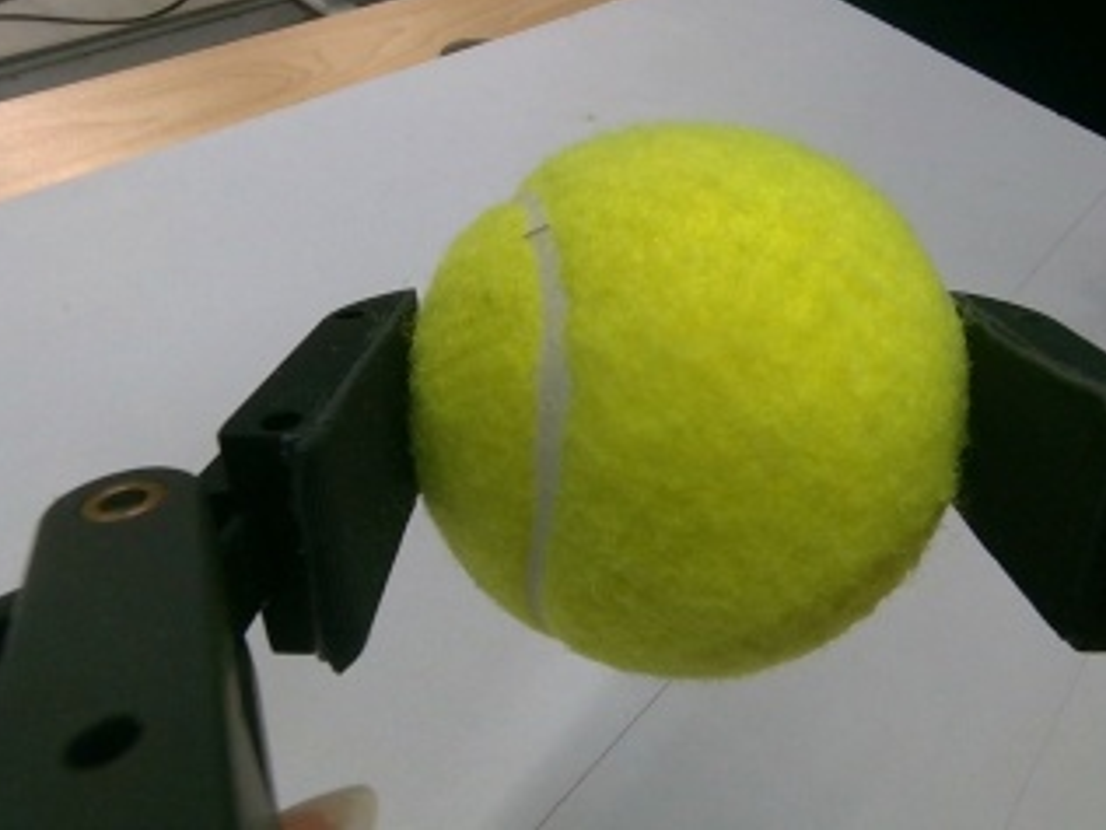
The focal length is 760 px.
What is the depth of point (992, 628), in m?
0.244
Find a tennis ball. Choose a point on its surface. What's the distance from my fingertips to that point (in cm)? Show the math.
Where the fingertips would meet: pixel (663, 377), depth ≈ 10.8 cm
Tennis ball: pixel (687, 341), depth ≈ 7.7 cm
Ahead = object depth − fingertip depth = 7.7 − 10.8 = -3.1 cm
Right of the fingertips ≈ 0.1 cm
Down from the fingertips ≈ -0.2 cm
Total distance = √(ahead² + right² + down²) = √((-3.1)² + 0.1² + (-0.2)²) = 3.1 cm
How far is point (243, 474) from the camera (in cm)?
7.4
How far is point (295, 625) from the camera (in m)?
0.080
